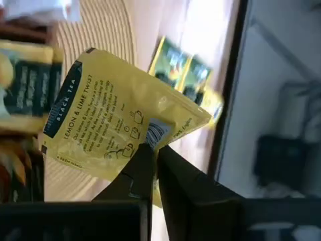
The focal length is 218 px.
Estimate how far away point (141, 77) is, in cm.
11.1
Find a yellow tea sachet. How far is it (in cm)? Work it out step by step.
Position in the image: (120, 114)
Edge pixels: (97, 177), (151, 75)
Span in pixels = √((151 − 97)² + (177 − 75)²) = 115 px
Real span ≈ 6.1 cm
Distance from the camera = focal length × real span ÷ span in pixels = 218 × 6.1 ÷ 115 = 11.6 cm
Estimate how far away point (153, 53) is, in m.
0.303
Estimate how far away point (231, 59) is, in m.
0.415
